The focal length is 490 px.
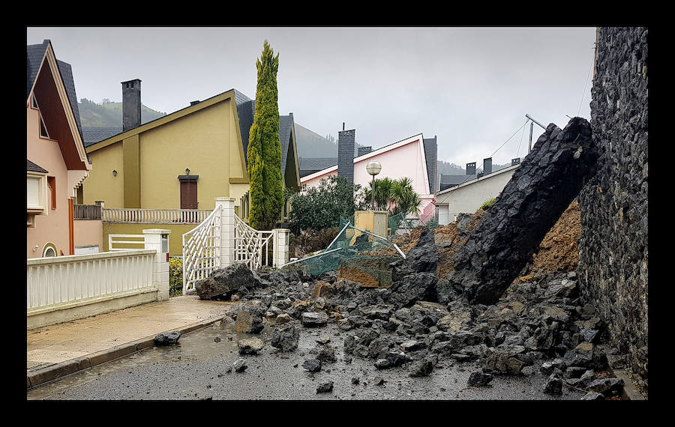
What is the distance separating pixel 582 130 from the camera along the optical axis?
309 inches

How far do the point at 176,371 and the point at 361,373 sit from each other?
202 centimetres

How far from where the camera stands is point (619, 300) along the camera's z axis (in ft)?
18.5

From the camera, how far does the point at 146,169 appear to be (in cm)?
2205

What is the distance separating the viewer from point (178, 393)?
14.8 feet

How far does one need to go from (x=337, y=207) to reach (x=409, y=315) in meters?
14.1

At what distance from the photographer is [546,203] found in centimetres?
828

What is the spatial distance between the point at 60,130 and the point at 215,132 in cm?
765

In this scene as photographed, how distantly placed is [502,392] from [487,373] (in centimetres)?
60

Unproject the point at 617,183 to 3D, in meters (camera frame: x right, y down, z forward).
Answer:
(3.49, -0.37, 6.06)

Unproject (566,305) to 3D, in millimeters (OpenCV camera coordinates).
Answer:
(3743, 1501, 7949)

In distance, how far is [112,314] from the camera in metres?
8.23

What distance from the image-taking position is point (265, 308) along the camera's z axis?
901 centimetres

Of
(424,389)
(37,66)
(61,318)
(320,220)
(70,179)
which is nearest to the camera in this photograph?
(424,389)

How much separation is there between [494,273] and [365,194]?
19.3 m

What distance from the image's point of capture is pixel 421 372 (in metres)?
5.26

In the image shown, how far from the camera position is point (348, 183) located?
88.3 feet

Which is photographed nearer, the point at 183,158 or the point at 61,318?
the point at 61,318

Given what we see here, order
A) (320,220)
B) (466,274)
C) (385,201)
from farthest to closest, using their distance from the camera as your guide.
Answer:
(385,201), (320,220), (466,274)

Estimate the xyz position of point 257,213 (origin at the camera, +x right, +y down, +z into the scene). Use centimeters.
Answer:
(-298, 1, 1814)

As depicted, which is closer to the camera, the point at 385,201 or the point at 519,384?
the point at 519,384

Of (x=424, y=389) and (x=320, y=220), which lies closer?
(x=424, y=389)

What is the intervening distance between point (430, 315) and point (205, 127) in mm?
16409
